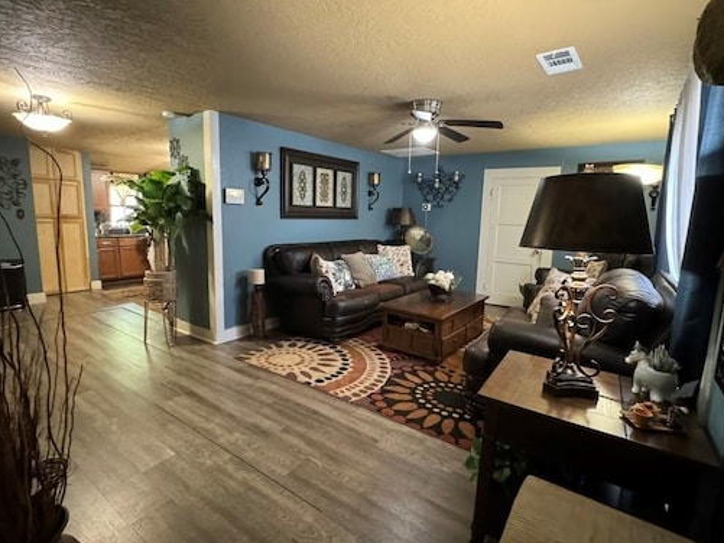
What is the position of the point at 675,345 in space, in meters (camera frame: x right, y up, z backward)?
(1.14, -0.27, -1.37)

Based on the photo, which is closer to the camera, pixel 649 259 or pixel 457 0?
pixel 457 0

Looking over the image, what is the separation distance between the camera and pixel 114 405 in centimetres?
253

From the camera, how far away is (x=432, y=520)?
165cm

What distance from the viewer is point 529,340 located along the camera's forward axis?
201cm

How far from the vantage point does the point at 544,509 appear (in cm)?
99

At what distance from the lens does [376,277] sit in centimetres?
466

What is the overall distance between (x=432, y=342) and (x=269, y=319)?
188cm

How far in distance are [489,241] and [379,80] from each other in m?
3.63

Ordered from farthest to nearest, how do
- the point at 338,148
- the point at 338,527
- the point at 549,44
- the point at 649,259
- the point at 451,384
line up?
1. the point at 338,148
2. the point at 649,259
3. the point at 451,384
4. the point at 549,44
5. the point at 338,527

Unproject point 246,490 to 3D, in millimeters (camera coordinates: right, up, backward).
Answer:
(-548, -1038, -1800)

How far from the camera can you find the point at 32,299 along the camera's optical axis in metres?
5.11

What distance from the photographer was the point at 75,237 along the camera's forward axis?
573 cm

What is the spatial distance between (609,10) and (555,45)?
1.14 feet

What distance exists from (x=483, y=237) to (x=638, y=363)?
444 cm

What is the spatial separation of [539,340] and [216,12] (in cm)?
226

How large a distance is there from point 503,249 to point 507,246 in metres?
0.07

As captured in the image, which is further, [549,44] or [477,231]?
[477,231]

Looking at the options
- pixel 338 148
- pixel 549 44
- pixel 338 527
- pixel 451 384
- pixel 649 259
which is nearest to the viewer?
pixel 338 527

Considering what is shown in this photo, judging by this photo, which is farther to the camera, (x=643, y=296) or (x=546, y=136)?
(x=546, y=136)

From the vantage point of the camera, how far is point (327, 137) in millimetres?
4583

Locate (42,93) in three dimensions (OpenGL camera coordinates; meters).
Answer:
(-2.50, 1.40, -2.92)

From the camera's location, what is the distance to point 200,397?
2.65m
